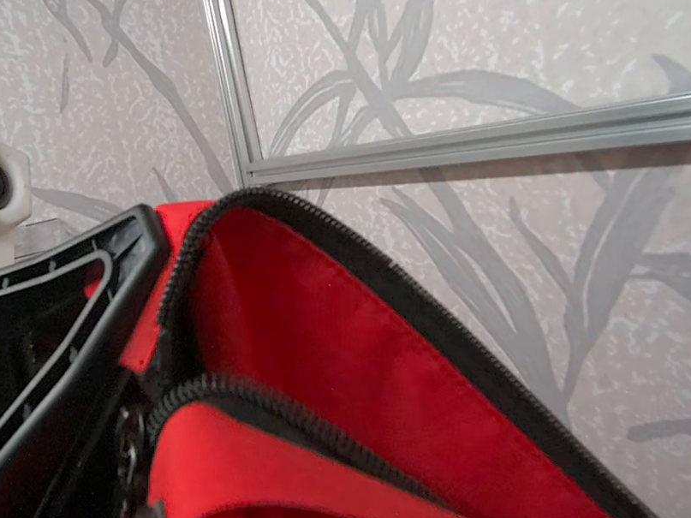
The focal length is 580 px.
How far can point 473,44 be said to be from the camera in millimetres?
599

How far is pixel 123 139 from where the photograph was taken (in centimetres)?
74.9

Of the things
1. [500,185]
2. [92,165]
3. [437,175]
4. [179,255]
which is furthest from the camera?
[92,165]

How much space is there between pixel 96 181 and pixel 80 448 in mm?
676

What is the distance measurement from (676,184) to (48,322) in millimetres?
506

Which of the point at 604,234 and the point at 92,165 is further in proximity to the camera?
the point at 92,165

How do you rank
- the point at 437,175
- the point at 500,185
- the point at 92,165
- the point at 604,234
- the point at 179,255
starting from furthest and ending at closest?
the point at 92,165
the point at 437,175
the point at 500,185
the point at 604,234
the point at 179,255

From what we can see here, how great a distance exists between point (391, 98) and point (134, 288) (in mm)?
597

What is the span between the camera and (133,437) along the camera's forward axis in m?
0.13

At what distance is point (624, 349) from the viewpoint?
597mm

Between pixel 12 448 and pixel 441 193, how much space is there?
598 mm

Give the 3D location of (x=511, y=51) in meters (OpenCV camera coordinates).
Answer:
(0.140, -0.178, 0.579)

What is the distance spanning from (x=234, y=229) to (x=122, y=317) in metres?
0.03

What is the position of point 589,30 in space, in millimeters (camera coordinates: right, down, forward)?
(185, -176, 533)

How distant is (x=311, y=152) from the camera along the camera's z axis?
76.3cm

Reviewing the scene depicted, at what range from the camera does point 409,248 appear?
2.397 ft

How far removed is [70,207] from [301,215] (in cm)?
67.7

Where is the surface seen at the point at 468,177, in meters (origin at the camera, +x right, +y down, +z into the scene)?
(0.114, -0.080, 0.649)

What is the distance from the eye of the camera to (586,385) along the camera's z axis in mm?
630

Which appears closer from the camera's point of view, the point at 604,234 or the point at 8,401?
the point at 8,401

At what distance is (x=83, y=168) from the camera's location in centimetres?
71.2

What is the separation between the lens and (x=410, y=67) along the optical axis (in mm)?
653
